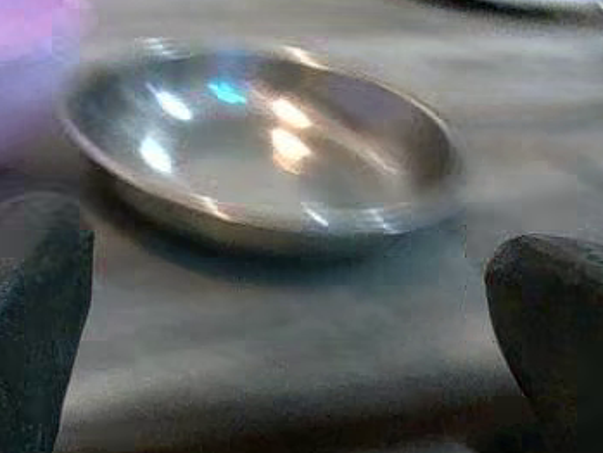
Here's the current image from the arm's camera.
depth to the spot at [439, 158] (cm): 27.8
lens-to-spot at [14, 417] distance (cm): 7.0
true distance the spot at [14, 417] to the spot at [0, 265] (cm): 1.6
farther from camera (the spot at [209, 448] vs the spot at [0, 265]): spot at [209, 448]
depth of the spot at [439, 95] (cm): 39.7
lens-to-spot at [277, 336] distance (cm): 19.9
